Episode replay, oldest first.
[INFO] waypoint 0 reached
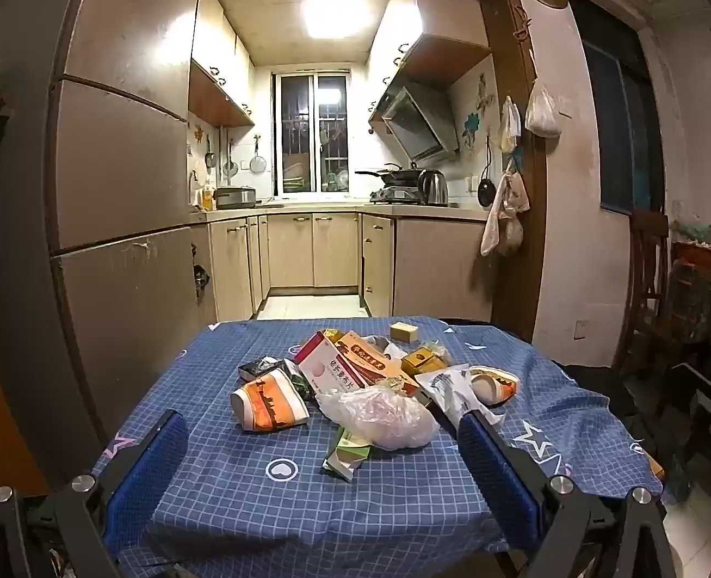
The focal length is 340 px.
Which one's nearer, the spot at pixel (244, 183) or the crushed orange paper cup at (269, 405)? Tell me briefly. Closer: the crushed orange paper cup at (269, 405)
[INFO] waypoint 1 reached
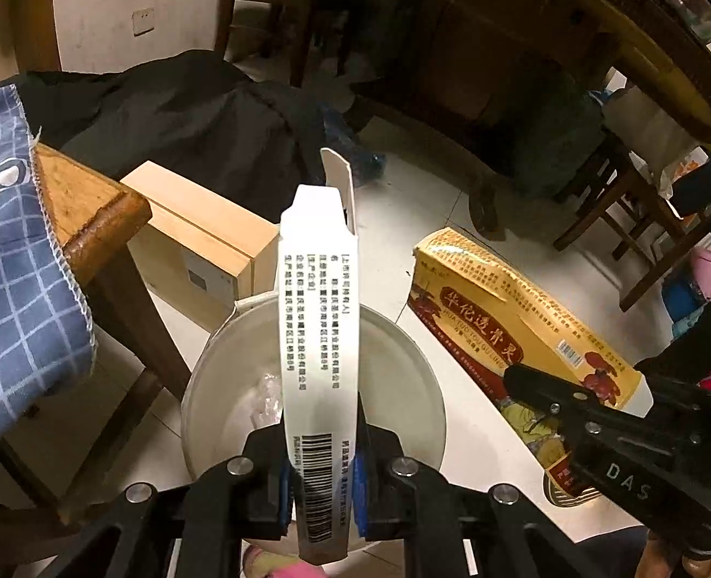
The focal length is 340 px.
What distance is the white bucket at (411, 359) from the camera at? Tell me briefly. Around 0.331 m.
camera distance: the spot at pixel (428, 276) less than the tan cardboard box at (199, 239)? Yes
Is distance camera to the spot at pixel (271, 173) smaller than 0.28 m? No
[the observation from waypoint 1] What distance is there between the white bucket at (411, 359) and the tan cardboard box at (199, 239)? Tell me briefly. Just about 0.261 m.
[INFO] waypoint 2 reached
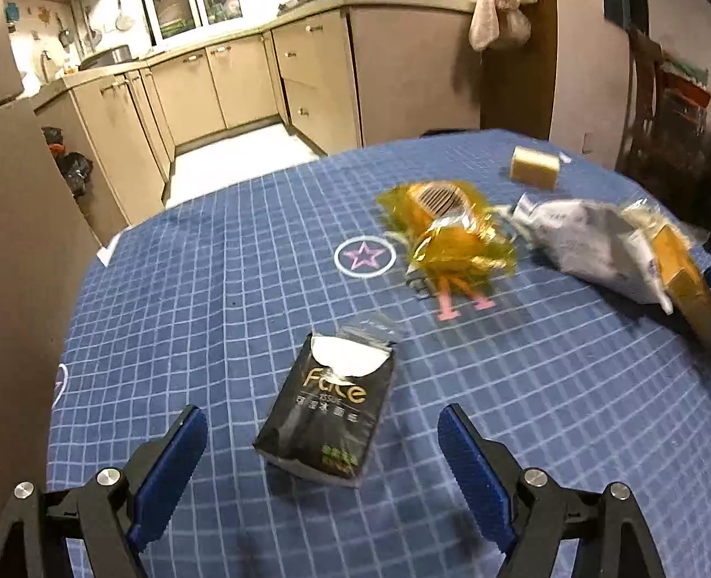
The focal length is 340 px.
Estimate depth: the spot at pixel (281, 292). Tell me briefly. 0.210 m.
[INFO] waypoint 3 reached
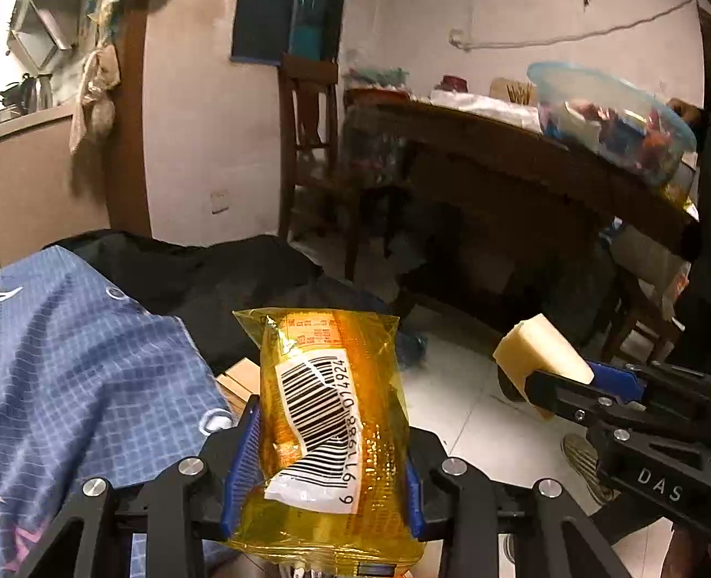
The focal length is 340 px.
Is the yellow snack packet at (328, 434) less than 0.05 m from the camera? No
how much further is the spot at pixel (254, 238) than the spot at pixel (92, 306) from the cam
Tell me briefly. 0.858 m more distance.
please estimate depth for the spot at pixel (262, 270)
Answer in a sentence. It's about 1.033 m away.
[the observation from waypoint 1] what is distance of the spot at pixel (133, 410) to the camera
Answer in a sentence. It's roughly 0.221 m from the lens.
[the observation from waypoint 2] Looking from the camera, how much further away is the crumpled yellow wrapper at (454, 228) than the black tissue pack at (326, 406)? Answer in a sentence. The gap is 0.051 m.
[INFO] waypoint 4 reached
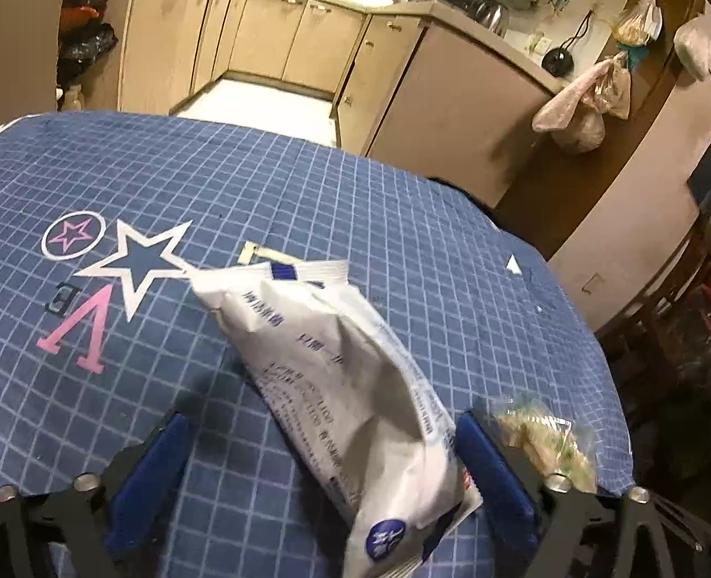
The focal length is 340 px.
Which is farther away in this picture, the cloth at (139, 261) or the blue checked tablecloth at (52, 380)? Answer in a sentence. The farther one is the cloth.
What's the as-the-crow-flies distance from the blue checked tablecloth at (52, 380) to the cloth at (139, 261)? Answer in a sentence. I'd say 0.079 m.
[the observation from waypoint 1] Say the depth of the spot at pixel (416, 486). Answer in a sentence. It's 0.074 m away.
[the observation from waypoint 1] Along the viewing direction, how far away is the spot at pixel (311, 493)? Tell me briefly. 0.087 m from the camera.
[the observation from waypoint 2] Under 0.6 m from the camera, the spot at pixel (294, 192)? Yes
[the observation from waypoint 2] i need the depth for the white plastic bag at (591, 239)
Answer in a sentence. I'd say 0.184 m.
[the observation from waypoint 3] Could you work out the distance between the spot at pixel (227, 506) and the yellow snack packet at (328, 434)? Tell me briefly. Around 0.038 m, point to point.
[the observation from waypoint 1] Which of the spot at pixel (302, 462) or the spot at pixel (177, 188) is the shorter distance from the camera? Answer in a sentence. The spot at pixel (302, 462) is closer.
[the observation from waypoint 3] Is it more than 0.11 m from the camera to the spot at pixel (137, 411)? Yes
